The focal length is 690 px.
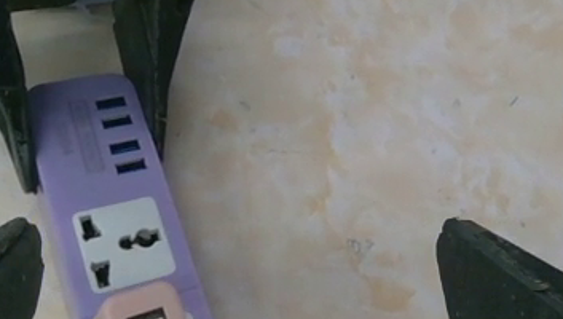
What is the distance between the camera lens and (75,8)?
1.146ft

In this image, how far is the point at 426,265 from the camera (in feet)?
1.047

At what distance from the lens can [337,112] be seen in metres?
0.344

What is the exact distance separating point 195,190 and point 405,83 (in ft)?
0.402

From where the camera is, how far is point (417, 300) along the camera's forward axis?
1.023ft

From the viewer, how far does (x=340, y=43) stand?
361 mm

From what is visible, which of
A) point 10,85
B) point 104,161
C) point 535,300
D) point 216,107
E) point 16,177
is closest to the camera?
point 535,300

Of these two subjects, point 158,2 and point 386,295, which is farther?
point 386,295

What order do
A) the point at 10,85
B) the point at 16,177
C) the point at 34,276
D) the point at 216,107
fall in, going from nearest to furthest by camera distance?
the point at 34,276 < the point at 10,85 < the point at 16,177 < the point at 216,107

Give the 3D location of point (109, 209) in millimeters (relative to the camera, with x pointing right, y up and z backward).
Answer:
(-69, -20, -275)

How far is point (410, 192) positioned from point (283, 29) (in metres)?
0.107

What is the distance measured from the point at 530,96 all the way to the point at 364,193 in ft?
0.357

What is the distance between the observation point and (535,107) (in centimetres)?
36.0

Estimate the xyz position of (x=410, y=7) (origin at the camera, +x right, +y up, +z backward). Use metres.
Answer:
(0.070, 0.083, -0.376)

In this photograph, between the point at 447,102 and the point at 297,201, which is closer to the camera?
the point at 297,201

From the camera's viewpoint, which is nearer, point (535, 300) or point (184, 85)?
point (535, 300)

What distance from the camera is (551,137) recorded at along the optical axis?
355mm

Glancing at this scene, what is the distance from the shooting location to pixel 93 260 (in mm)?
264

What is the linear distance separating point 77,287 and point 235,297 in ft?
0.238

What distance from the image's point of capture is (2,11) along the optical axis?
231mm

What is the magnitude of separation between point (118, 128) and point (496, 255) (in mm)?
204

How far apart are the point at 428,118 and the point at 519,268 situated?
0.241 metres

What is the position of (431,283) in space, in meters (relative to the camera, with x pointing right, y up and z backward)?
(0.068, -0.056, -0.316)
